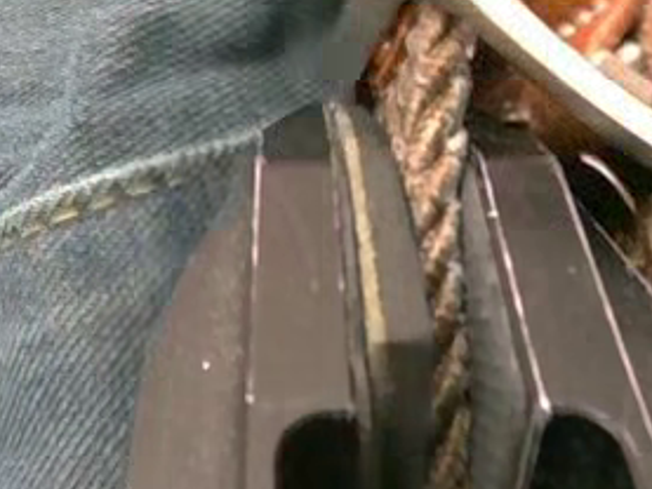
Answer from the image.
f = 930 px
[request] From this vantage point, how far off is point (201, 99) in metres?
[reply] 0.105 m
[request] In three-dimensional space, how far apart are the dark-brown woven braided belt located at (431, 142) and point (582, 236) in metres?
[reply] 0.014 m
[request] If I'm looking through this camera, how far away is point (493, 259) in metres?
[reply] 0.066 m
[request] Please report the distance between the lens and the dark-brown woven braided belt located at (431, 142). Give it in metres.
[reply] 0.074 m
